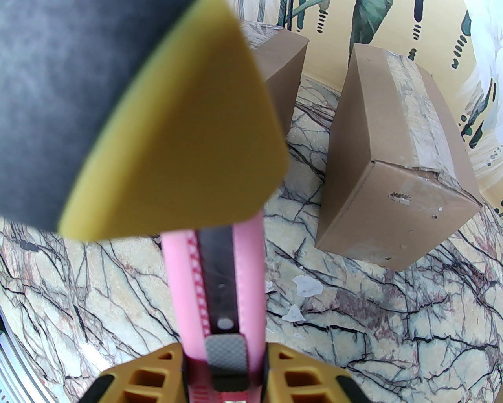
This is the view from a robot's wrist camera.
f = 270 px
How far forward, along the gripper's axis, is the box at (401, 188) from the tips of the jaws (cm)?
Around 9.5cm forward.
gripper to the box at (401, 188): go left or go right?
It's right for the box at (401, 188).
